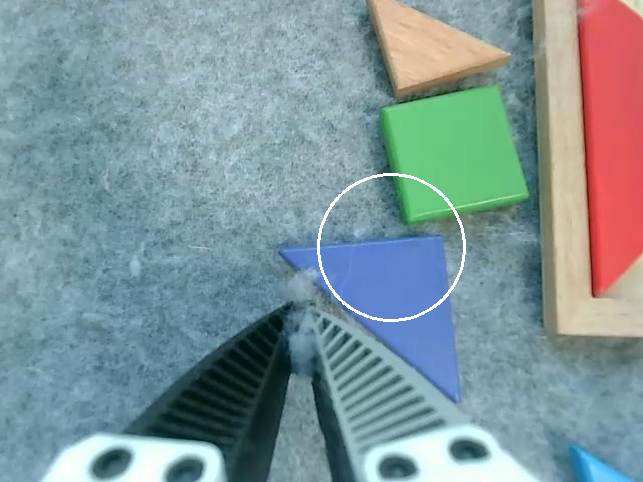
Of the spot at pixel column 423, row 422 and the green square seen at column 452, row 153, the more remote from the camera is the green square seen at column 452, row 153.
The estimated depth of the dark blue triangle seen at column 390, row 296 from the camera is 13 cm.
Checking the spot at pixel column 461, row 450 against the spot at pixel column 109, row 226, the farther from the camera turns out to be the spot at pixel column 109, row 226.
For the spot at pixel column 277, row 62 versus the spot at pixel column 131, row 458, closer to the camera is the spot at pixel column 131, row 458.
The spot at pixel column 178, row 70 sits 15 cm from the camera.
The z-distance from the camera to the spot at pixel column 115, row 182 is 15 cm.
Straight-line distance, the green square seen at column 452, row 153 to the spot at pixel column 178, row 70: 9 cm.
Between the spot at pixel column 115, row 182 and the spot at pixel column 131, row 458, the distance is 10 cm.
